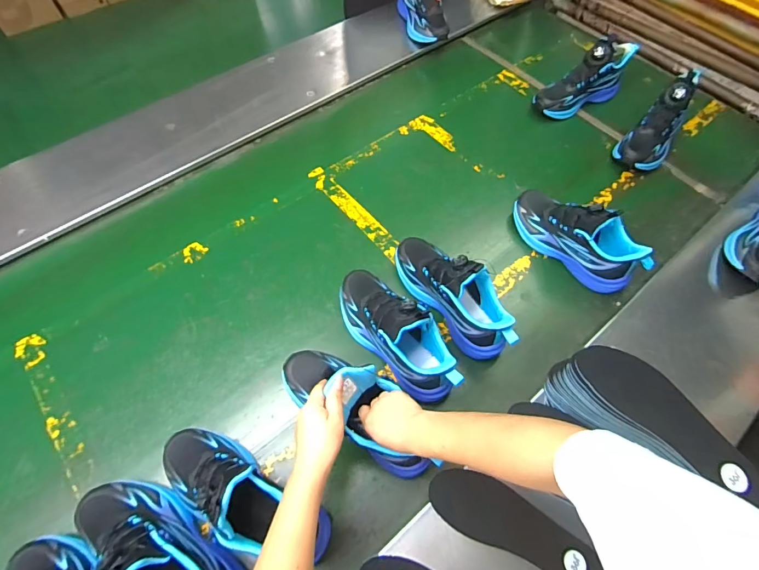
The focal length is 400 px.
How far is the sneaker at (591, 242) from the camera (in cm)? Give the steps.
Edge pixels: (519, 195), (631, 275)
True size across the line of sight ≈ 25.2 cm
Apparent size = √((631 - 519)² + (275 - 195)²) = 138 px
Depth = focal length · true size / apparent size = 400 · 25.2 / 138 = 73.0 cm
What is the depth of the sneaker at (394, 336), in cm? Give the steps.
Edge pixels: (346, 274), (456, 386)
True size across the line of sight ≈ 24.4 cm
Apparent size = √((456 - 346)² + (386 - 274)²) = 157 px
Depth = focal length · true size / apparent size = 400 · 24.4 / 157 = 62.2 cm
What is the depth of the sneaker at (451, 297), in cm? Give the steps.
Edge pixels: (406, 238), (503, 349)
True size across the line of sight ≈ 24.3 cm
Apparent size = √((503 - 406)² + (349 - 238)²) = 147 px
Depth = focal length · true size / apparent size = 400 · 24.3 / 147 = 66.1 cm
